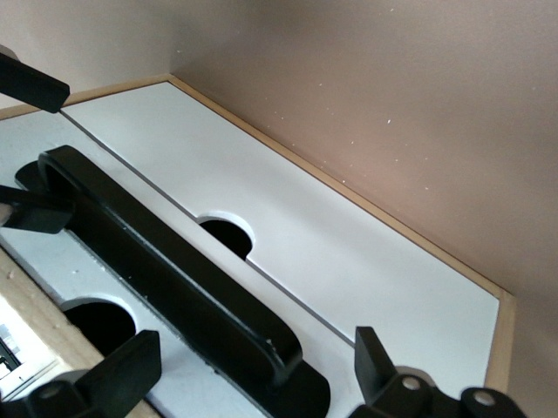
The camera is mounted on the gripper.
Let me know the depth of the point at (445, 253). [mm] It's roughly 242 mm from the lens.
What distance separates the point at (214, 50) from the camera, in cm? About 27.4 cm from the camera.
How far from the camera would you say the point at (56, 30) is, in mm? Close to 387 mm.
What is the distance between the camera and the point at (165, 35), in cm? About 29.7 cm from the camera.
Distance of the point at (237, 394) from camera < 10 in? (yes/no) Yes
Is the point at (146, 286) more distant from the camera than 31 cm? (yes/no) No
